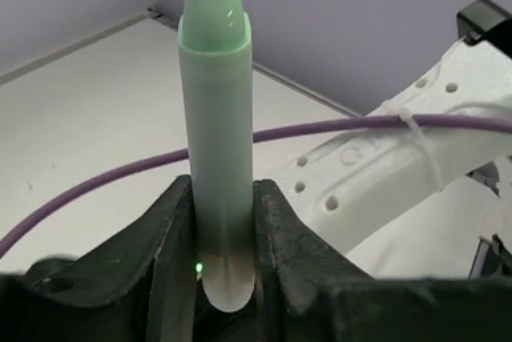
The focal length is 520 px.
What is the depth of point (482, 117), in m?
0.285
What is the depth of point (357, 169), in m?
0.298
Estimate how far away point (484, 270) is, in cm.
67.2
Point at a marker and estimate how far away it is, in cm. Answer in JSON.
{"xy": [214, 36], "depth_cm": 10.1}
